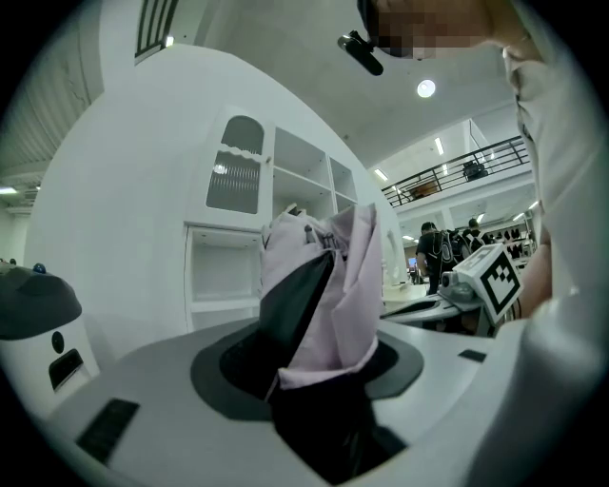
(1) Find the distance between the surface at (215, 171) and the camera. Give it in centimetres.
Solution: That's 42.8 centimetres.
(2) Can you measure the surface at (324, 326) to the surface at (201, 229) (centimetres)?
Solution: 46.7 centimetres or so.
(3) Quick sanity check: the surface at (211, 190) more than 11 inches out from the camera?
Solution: yes
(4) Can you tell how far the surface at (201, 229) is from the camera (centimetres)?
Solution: Maybe 38.7 centimetres.
